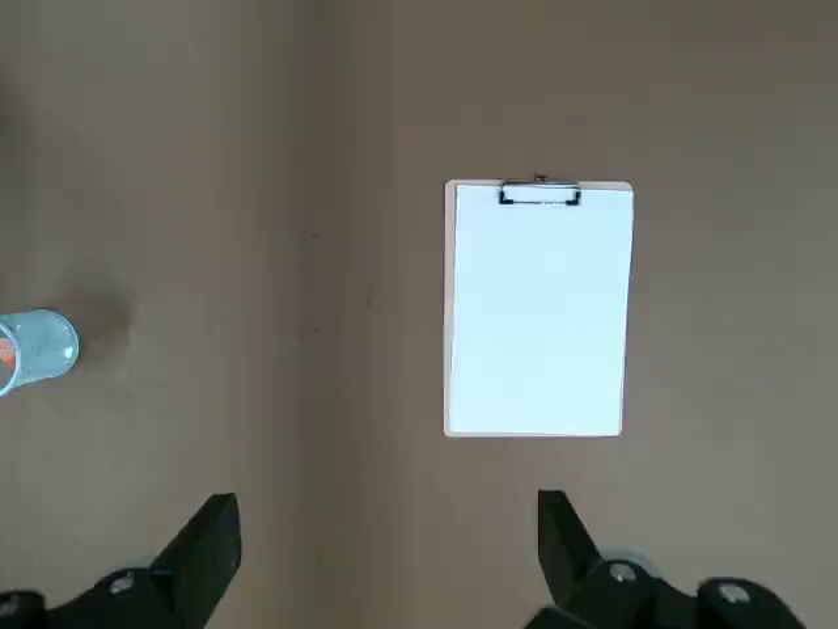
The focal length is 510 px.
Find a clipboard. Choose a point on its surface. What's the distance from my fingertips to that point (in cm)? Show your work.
Where the fingertips would meet: pixel (392, 494), depth ≈ 15.6 cm
Clipboard: pixel (540, 311), depth ≈ 61.1 cm
Forward = object depth - fingertip depth = 61.1 - 15.6 = 45.5 cm
Right of the fingertips ≈ 15.2 cm
Down from the fingertips ≈ -6.1 cm
Straight-line distance = √(forward² + right² + down²) = √(45.5² + 15.2² + (-6.1)²) = 48.4 cm
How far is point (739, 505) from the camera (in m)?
0.638
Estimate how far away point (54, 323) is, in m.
0.580
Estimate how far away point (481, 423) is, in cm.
62.3
